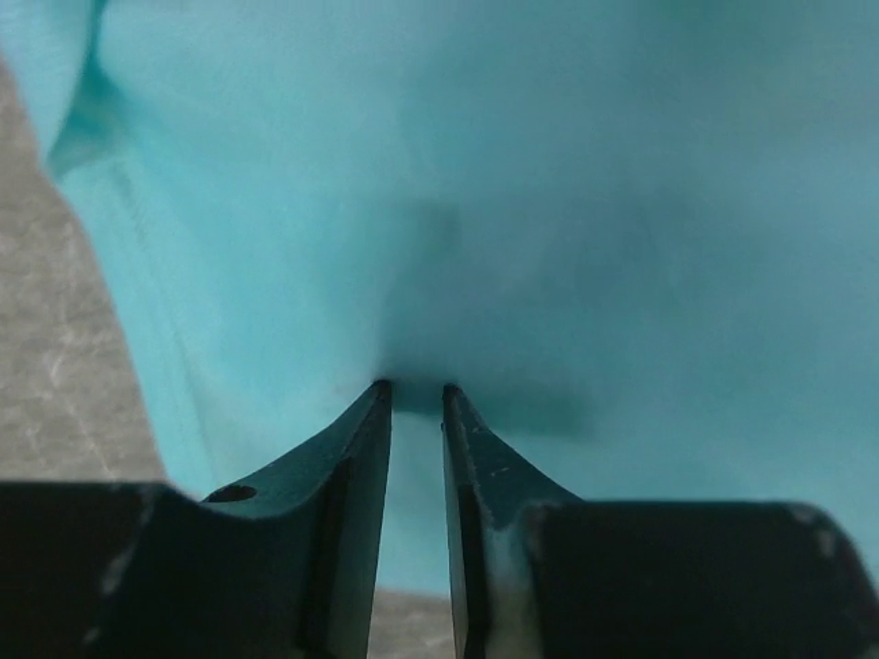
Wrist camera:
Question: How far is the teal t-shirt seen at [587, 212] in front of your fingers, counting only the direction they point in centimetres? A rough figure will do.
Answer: 3

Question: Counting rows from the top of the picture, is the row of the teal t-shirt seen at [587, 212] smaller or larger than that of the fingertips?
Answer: smaller

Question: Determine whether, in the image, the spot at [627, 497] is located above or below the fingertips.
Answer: below

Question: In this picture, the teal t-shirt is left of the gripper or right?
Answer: right

